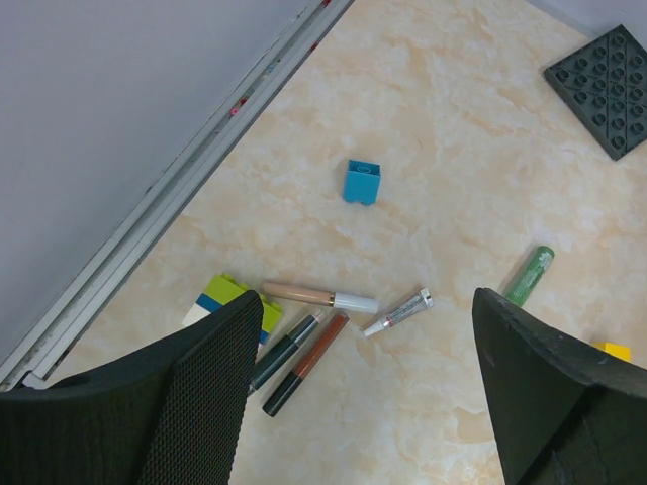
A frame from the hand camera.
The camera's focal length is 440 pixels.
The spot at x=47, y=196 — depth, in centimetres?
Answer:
34.9 centimeters
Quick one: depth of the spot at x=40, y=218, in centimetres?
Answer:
35.5 centimeters
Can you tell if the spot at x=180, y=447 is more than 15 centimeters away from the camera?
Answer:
no
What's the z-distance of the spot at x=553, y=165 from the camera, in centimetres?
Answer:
44.3 centimeters
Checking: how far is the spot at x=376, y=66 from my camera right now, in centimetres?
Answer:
46.8 centimeters
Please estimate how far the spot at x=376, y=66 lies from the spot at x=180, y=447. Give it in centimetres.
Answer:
45.3 centimeters
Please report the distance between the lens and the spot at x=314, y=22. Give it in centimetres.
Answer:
48.5 centimeters
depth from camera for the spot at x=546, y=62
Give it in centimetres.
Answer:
47.8 centimeters
